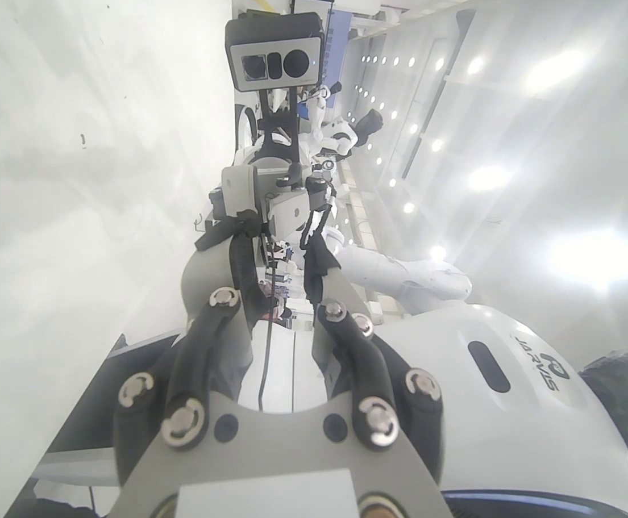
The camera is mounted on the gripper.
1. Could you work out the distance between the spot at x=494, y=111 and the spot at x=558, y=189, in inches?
In the real scene, the spot at x=494, y=111 and the spot at x=558, y=189 are separated by 66.9 in, point to point.
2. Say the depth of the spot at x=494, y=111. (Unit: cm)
The spot at x=494, y=111 lies at roughly 463.9 cm from the camera.
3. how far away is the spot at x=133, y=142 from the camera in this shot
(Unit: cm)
From the viewpoint of this photo, the spot at x=133, y=142 is 25.7 cm away.
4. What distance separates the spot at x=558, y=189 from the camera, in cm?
In this image, the depth of the spot at x=558, y=189 is roughly 410.7 cm.
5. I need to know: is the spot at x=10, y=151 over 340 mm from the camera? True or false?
false
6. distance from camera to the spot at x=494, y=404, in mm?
From where the picture was taken, the spot at x=494, y=404 is about 346 mm away.
